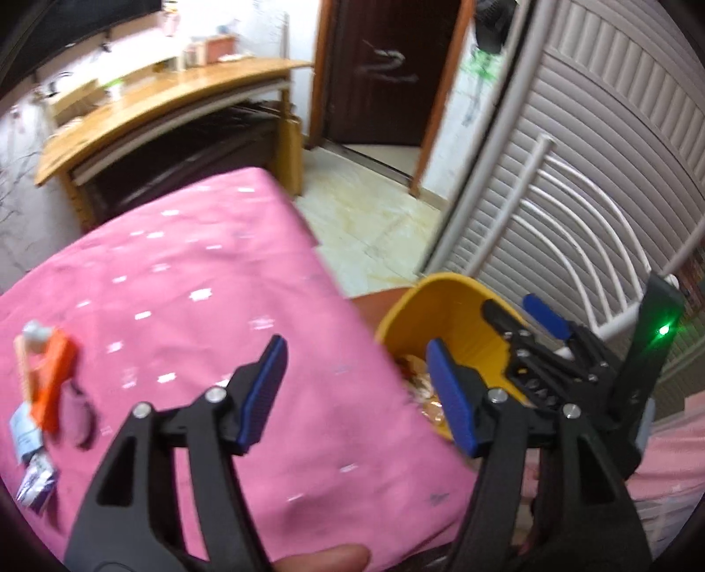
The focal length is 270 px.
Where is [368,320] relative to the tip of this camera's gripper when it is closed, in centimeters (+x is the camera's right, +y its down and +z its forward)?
(2.5, 5.5, 44.2)

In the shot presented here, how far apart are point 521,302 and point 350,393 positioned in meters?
0.94

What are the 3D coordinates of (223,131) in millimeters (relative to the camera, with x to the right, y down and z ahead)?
(-546, -603, 903)

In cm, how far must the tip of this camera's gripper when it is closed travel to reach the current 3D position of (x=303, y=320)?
6.9

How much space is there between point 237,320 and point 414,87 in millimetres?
2050

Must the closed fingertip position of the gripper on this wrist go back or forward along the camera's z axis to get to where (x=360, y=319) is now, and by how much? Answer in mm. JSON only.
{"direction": "forward", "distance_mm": 72}

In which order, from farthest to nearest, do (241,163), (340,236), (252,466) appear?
(340,236) → (241,163) → (252,466)

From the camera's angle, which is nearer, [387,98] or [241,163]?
[241,163]

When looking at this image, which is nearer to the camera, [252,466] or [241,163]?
[252,466]

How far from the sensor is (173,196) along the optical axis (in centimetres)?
24.8

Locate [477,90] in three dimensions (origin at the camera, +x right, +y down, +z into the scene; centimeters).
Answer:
(57.5, -89.0, 96.6)

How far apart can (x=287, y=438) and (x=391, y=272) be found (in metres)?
1.09

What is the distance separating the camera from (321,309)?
0.20 metres

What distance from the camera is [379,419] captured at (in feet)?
0.50

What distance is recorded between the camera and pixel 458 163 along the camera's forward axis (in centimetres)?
129.2

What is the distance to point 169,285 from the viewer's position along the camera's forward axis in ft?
0.61

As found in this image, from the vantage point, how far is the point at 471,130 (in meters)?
1.12

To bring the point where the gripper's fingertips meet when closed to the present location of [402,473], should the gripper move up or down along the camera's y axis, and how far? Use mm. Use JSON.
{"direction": "down", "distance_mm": 85}

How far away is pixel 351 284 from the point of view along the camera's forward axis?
44.67 inches

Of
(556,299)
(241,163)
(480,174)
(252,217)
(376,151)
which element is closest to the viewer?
(252,217)

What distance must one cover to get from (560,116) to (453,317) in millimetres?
590

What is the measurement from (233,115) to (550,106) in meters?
1.24

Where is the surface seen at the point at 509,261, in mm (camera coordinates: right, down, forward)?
(515, -56, 814)

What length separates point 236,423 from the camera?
6.5 centimetres

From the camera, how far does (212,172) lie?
90.2 cm

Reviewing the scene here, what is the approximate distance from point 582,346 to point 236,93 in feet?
3.64

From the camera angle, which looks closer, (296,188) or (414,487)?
(414,487)
